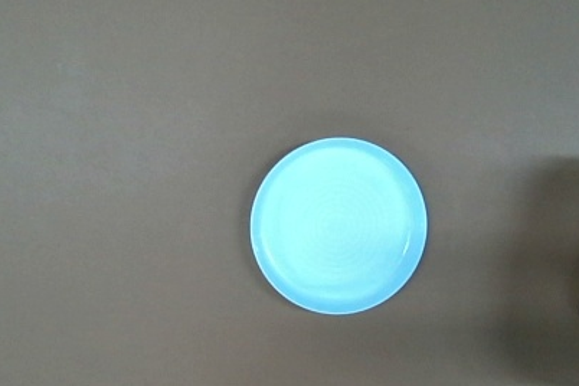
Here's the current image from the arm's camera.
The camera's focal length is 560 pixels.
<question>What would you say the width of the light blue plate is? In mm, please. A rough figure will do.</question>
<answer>186</answer>
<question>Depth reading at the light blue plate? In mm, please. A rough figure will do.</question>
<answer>598</answer>
